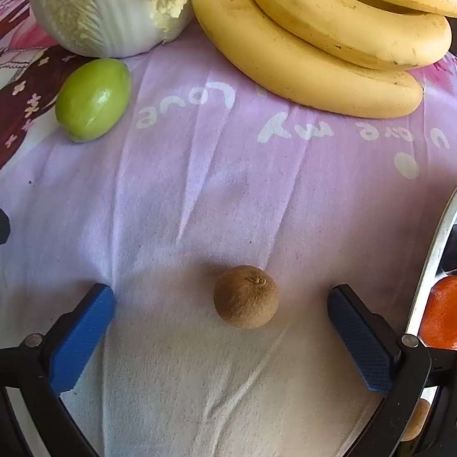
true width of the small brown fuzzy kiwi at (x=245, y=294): 24mm
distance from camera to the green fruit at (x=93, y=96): 105mm
